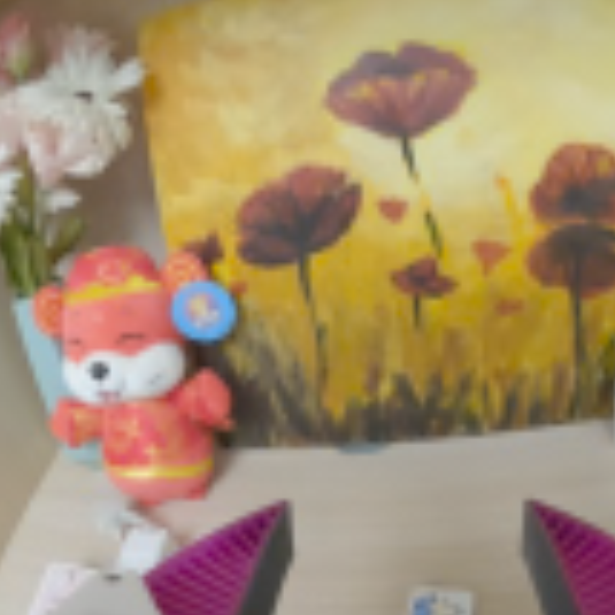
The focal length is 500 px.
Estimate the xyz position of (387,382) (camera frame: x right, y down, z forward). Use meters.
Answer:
(0.066, 0.063, 0.416)

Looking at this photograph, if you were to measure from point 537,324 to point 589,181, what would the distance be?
0.123 m

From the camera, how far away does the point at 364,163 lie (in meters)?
0.362

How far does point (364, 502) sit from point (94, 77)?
1.373 ft

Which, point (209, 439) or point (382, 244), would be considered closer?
point (382, 244)

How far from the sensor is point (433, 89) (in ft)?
1.089

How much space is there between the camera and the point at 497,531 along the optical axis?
1.093 feet

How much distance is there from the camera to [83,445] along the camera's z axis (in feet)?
1.414

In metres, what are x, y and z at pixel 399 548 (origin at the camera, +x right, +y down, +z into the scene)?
(0.063, 0.182, 0.344)

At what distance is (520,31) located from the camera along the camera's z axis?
30.1 centimetres

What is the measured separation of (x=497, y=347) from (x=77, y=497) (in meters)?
0.445

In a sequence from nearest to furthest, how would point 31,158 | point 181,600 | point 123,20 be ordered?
point 181,600, point 31,158, point 123,20

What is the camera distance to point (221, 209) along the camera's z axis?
1.306 feet

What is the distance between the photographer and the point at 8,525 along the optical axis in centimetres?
42.7

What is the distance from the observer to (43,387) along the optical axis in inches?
17.12

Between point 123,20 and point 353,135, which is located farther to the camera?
point 123,20

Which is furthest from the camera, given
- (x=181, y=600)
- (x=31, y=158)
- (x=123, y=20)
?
(x=123, y=20)

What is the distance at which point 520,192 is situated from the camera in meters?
0.342

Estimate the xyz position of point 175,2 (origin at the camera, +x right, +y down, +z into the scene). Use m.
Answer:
(-0.129, -0.266, 0.375)

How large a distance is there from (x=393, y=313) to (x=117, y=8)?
38.0cm

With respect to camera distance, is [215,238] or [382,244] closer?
[382,244]

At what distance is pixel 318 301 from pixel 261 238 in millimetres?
68

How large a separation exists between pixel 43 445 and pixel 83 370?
0.757ft
